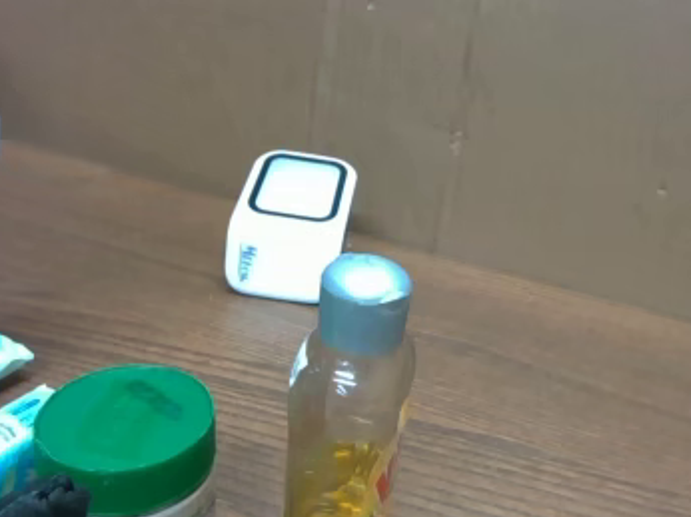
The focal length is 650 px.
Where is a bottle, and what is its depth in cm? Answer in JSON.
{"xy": [356, 358], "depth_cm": 21.7}
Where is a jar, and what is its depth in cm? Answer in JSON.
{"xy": [124, 426], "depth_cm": 24.7}
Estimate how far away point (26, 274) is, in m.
0.493
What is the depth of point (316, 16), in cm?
61.4
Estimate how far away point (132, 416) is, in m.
0.253
